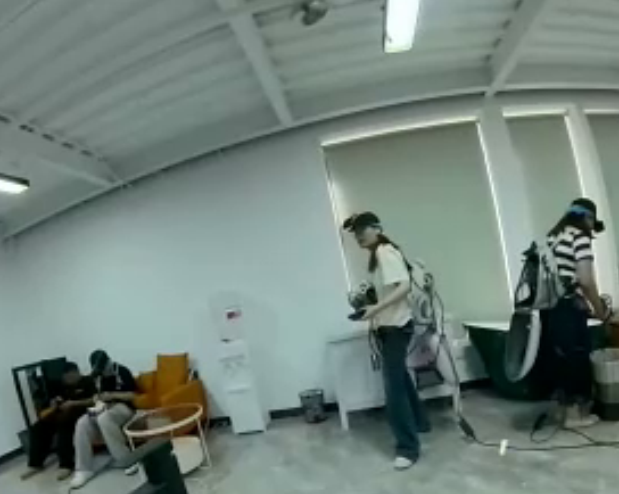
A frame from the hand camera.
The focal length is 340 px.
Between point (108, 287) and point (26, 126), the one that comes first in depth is point (26, 126).
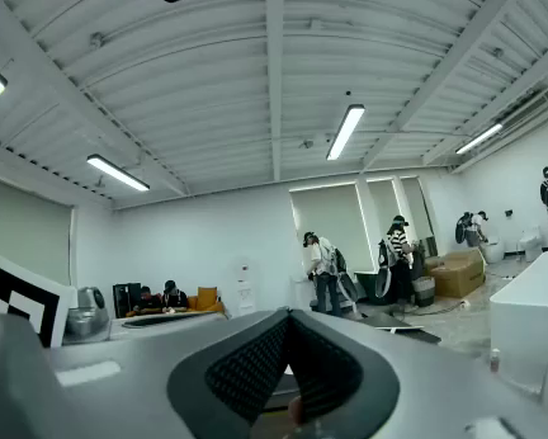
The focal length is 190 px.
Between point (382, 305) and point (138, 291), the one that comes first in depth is point (382, 305).
